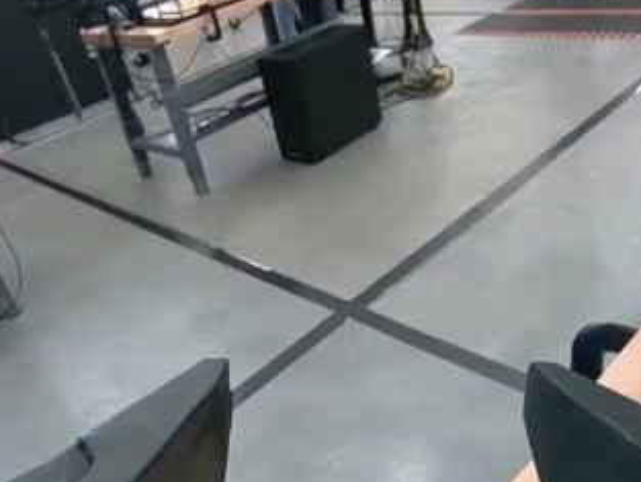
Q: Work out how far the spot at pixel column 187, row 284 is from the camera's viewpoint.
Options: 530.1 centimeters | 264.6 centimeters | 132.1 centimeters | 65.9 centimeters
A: 264.6 centimeters
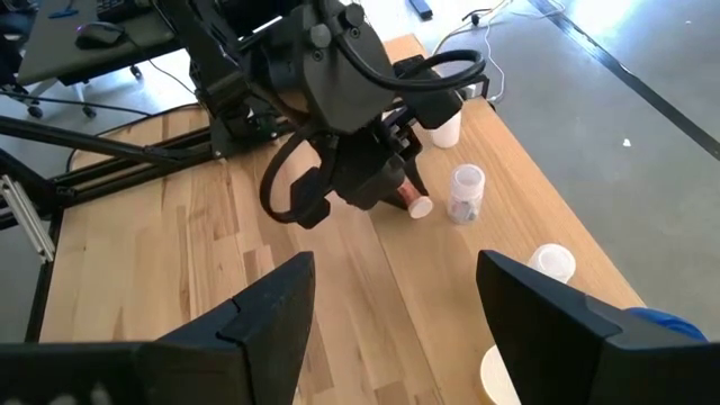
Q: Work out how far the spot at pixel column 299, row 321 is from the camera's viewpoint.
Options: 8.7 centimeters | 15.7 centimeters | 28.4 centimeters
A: 8.7 centimeters
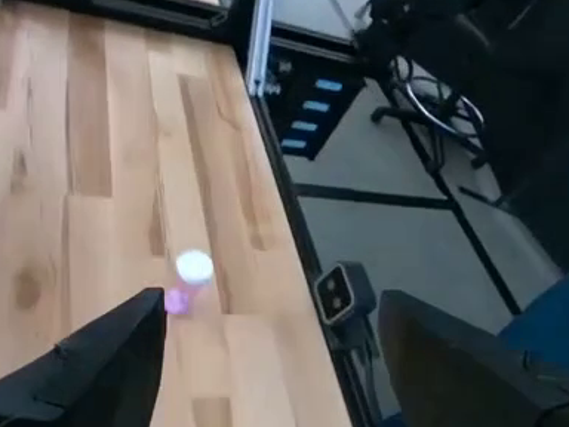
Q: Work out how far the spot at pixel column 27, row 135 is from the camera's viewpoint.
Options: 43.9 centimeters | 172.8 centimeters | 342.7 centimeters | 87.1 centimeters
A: 43.9 centimeters
